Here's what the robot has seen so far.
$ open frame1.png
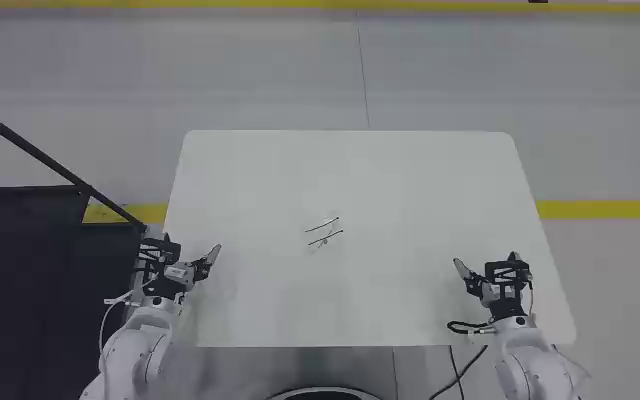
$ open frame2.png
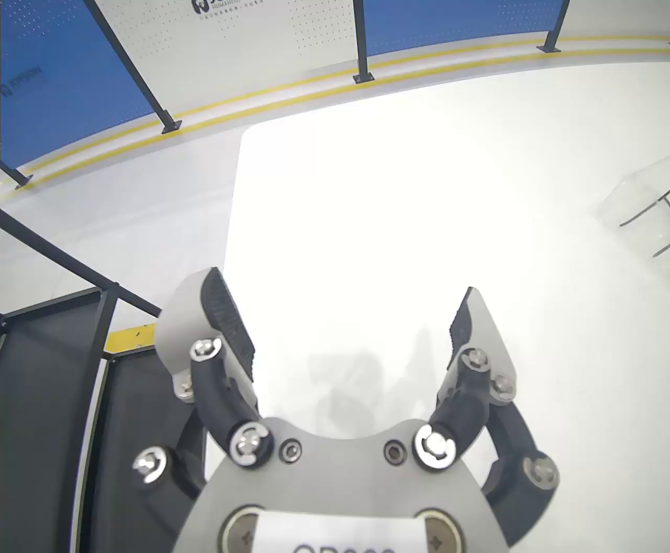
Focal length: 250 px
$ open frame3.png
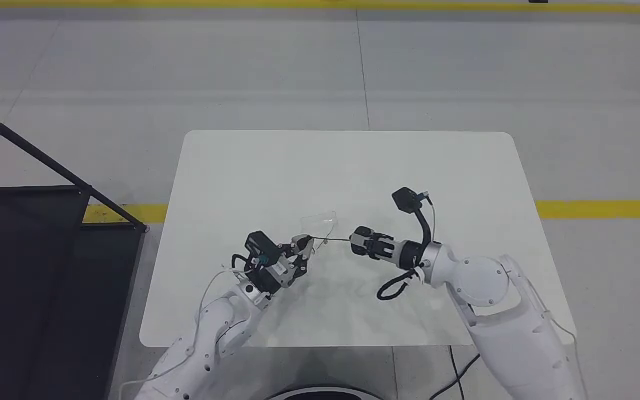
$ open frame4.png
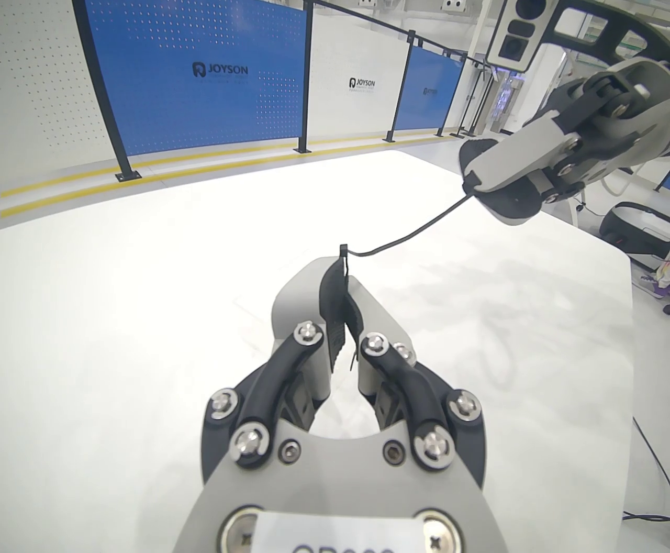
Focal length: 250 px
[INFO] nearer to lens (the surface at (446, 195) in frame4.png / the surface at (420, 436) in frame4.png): surface at (420, 436) in frame4.png
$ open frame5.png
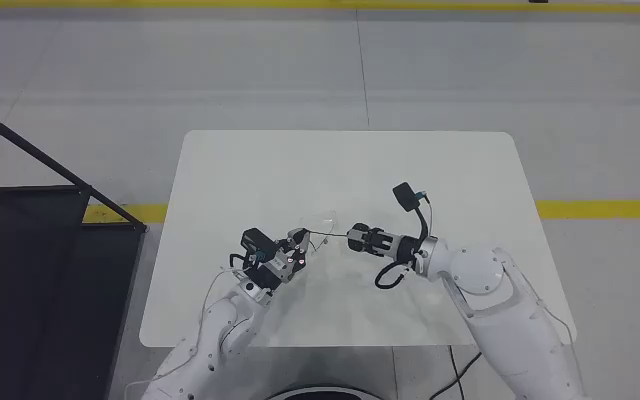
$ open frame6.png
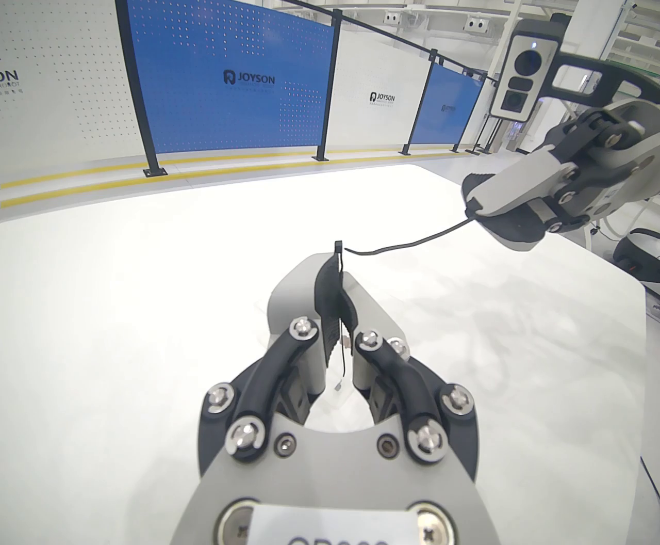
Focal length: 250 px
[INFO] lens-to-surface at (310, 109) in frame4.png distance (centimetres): 250.2
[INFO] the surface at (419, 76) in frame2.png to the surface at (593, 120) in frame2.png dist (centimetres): 199.9
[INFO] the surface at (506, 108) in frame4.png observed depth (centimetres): 380.7
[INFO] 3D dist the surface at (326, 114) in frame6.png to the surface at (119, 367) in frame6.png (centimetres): 278.4
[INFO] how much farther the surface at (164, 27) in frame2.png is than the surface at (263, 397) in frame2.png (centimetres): 122.9
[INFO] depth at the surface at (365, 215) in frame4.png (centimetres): 39.6
